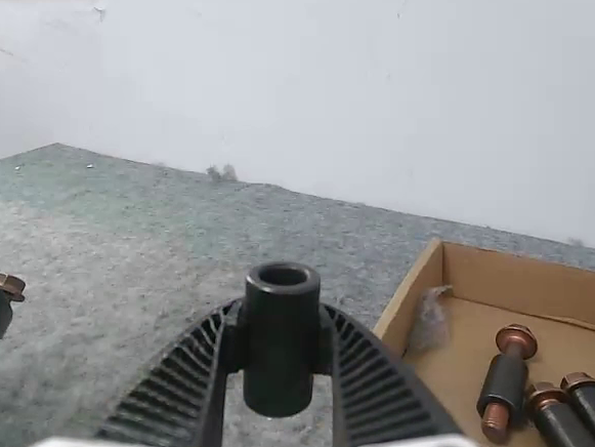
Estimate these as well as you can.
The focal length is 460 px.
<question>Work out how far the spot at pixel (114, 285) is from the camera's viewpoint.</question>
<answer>About 356 mm.</answer>
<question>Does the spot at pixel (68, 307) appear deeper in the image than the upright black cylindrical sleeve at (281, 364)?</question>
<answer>Yes.</answer>
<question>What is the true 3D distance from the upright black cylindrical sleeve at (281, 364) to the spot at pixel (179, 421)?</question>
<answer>About 38 mm.</answer>
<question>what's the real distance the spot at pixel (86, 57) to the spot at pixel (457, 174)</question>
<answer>About 507 mm.</answer>
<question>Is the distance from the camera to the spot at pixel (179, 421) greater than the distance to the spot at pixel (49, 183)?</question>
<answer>No.</answer>
